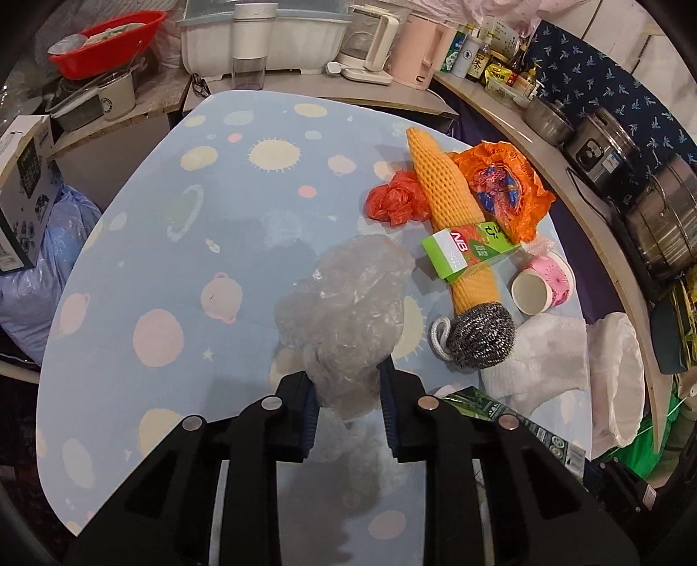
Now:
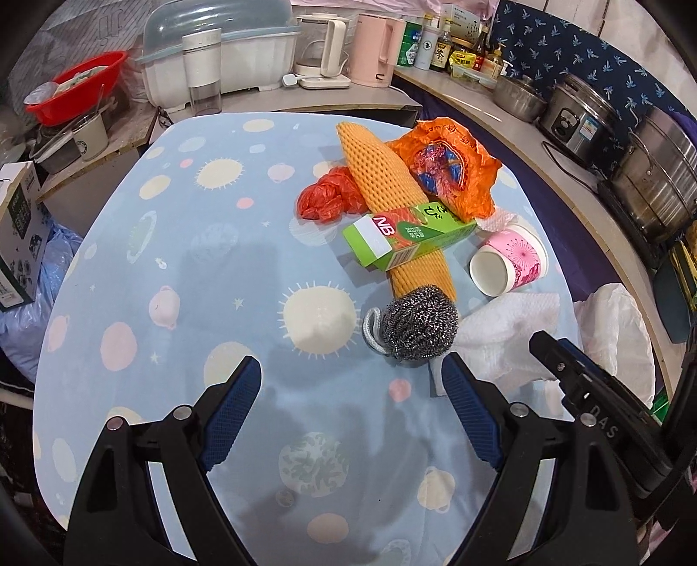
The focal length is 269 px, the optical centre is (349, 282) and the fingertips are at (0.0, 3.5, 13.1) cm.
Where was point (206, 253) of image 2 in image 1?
[267, 241]
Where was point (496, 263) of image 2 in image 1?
[538, 286]
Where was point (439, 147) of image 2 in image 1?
[500, 170]
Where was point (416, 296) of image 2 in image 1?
[487, 312]
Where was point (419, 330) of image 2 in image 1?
[489, 342]
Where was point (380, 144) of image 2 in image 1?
[446, 156]
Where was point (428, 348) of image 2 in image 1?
[493, 358]
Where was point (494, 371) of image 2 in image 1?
[532, 383]
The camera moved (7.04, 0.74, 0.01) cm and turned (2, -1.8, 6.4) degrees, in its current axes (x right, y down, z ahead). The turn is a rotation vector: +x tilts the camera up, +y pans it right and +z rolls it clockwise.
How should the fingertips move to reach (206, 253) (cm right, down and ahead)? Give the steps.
Same point in image 1: (267, 241)
Lens distortion: too large to triangulate
Estimated depth ≈ 23.3 cm
Right of the camera ≈ -13.9 cm
Down from the camera ≈ -2.8 cm
From the fingertips = (right, down, depth) − fingertips = (-13.9, -2.8, 23.3) − (0.0, 3.5, 13.1) = (-13.9, -6.3, 10.2) cm
Between the fingers? no
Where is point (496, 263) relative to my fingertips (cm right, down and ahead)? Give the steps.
Same point in image 1: (538, 286)
Lens distortion: too large to triangulate
Estimated depth ≈ 23.7 cm
Right of the camera ≈ 14.5 cm
Down from the camera ≈ -1.9 cm
From the fingertips = (right, down, depth) − fingertips = (14.5, -1.9, 23.7) − (0.0, 3.5, 13.1) = (14.5, -5.4, 10.6) cm
Between the fingers? no
